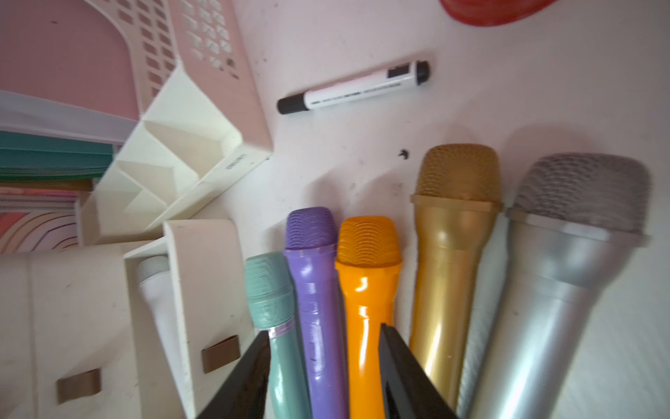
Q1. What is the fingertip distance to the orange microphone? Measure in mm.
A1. 70 mm away.

